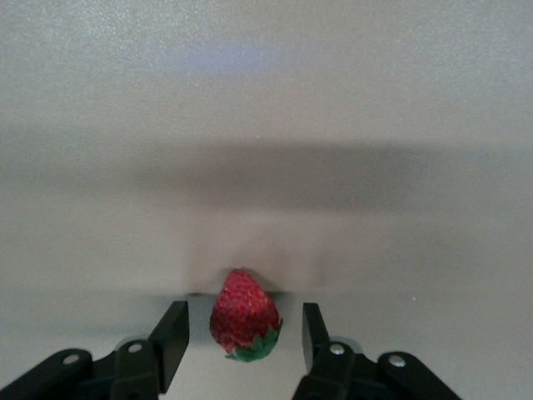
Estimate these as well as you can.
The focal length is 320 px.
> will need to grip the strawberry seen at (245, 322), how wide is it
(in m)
0.030 m
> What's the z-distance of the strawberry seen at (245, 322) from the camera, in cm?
13.8 cm
